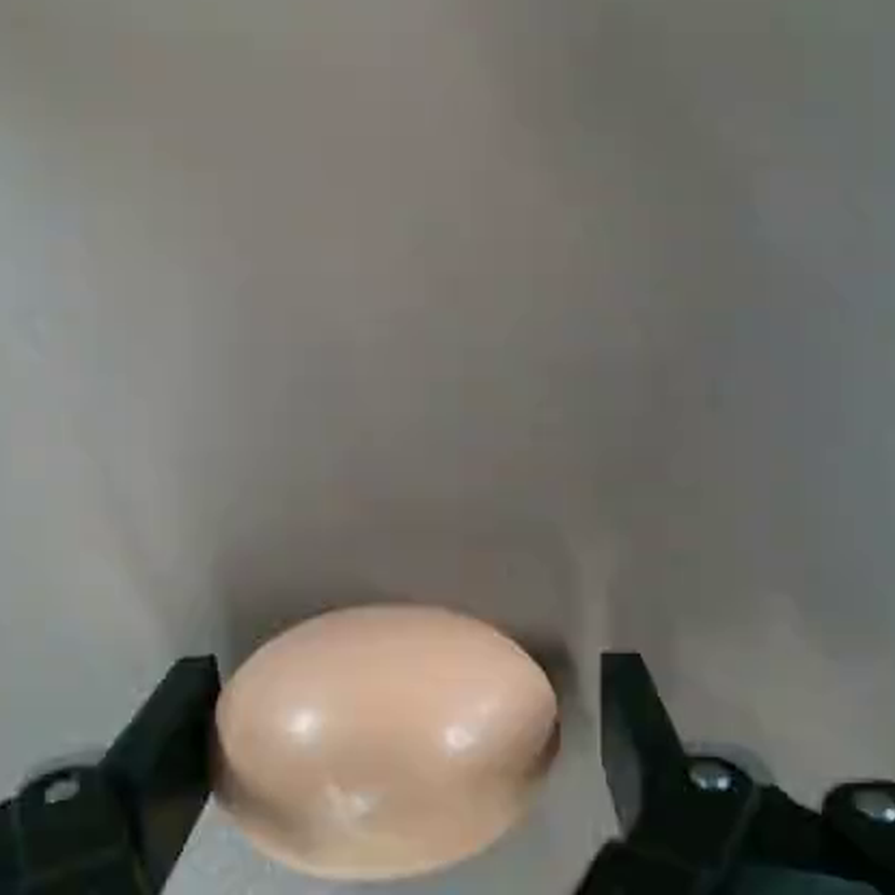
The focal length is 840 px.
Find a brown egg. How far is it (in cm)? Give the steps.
Position in the image: (389, 732)
Edges: (221, 742), (555, 742)
Apparent span = 555 − 221 = 334 px
Actual span ≈ 5.4 cm
Depth = focal length × actual span ÷ apparent span = 840 × 5.4 ÷ 334 = 13.6 cm
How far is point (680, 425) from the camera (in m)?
0.163
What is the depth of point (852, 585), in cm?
15.7
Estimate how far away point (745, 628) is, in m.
0.157
